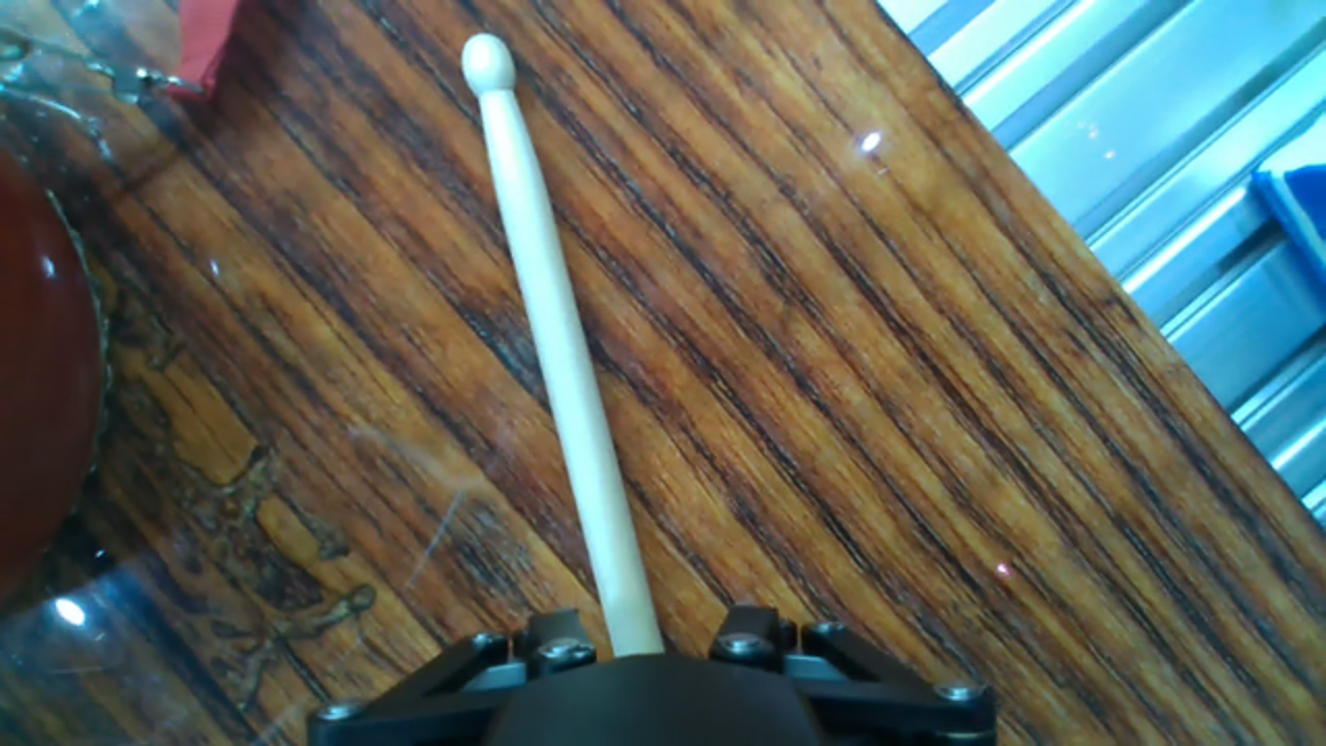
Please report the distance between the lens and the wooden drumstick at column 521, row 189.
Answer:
27 centimeters
